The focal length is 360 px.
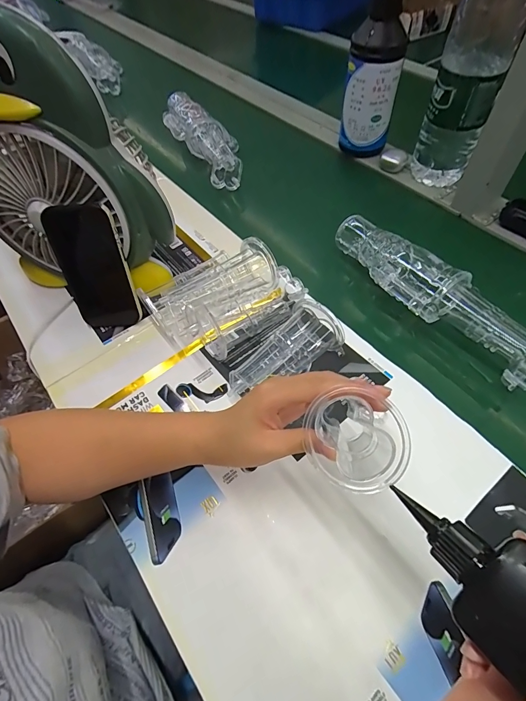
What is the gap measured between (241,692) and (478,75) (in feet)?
2.431

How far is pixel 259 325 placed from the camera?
0.443 metres

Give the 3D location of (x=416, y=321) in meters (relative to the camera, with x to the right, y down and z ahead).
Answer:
(0.204, -0.039, 0.476)

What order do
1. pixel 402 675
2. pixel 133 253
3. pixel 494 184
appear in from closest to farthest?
pixel 402 675, pixel 133 253, pixel 494 184

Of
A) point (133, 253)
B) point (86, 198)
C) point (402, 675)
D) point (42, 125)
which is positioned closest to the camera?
point (402, 675)

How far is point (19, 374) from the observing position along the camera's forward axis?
71.0 cm

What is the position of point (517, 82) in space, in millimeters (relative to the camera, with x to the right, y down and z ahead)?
(296, -312, 416)

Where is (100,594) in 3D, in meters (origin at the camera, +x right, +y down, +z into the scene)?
(-0.183, 0.276, 0.404)

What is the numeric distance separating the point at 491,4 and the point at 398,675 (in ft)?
2.311

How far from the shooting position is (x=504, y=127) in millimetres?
451

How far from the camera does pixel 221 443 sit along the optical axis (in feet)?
0.955

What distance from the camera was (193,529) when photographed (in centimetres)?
34.0

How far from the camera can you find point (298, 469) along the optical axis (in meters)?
0.362

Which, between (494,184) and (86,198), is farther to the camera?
(494,184)

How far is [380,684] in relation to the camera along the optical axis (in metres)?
0.274

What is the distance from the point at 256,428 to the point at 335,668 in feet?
0.659

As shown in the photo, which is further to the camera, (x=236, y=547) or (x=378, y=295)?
(x=378, y=295)

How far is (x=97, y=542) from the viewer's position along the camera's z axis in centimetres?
47.0

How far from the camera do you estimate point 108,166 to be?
378 millimetres

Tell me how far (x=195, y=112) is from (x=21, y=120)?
438mm

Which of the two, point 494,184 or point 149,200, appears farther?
point 494,184

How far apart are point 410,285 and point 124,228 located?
1.128ft

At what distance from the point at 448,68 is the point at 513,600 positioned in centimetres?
62.7
